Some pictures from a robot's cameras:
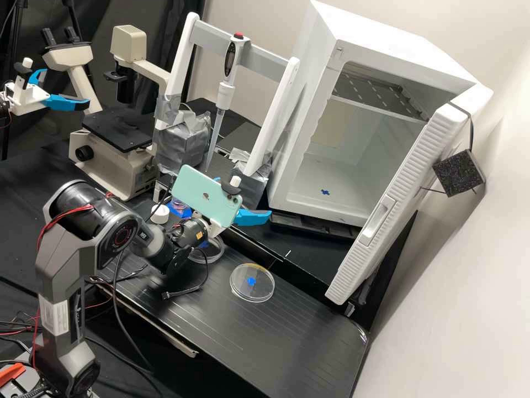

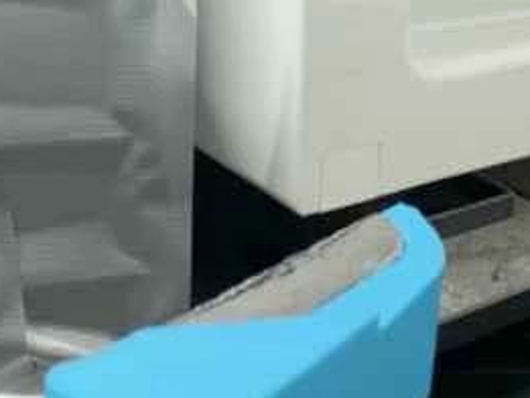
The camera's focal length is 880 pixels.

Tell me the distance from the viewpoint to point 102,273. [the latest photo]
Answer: 8.9 in.
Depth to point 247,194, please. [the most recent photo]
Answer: 10.3 in.
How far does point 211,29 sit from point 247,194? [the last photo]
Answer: 2.0 in.
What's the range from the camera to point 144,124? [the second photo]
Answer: 8.3 in.
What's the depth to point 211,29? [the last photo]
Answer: 9.6 in.
